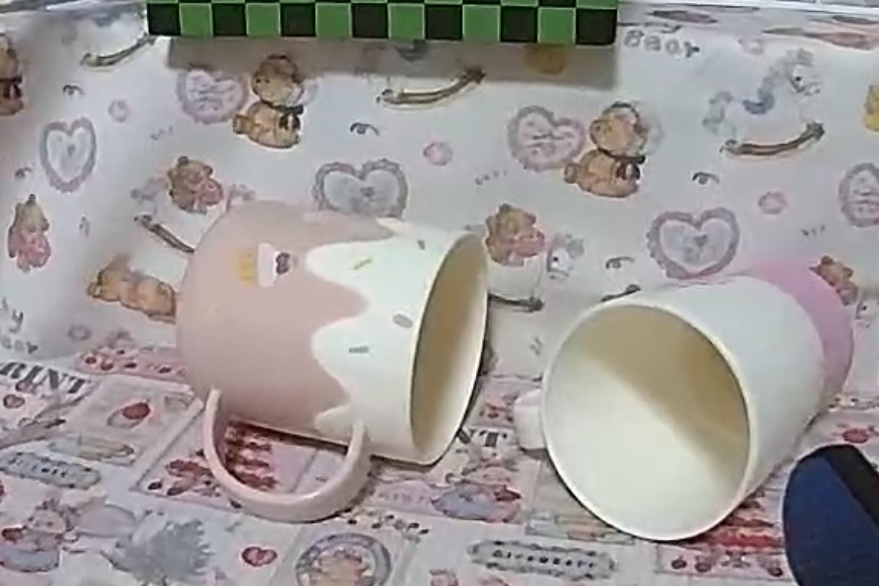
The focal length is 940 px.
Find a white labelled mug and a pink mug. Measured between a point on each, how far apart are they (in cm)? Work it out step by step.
White labelled mug: at (686, 392), depth ≈ 29.8 cm
Pink mug: at (337, 329), depth ≈ 29.4 cm
Gap in the image plane ≈ 11.8 cm
Depth gap = 29.8 − 29.4 = 0.4 cm
Distance = √(gap in the image plane² + depth gap²) = √(11.8² + 0.4²) = 11.8 cm
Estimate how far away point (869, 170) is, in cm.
33.0
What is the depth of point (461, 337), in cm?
35.0
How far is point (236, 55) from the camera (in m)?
0.36
